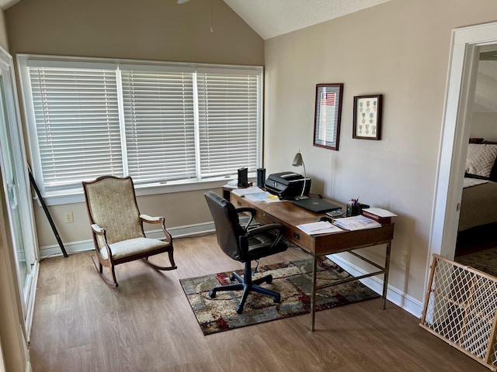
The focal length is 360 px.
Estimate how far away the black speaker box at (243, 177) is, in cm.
393.9
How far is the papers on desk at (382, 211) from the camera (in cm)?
271.7
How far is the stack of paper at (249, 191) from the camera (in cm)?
370.7
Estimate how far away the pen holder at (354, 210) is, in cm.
281.8
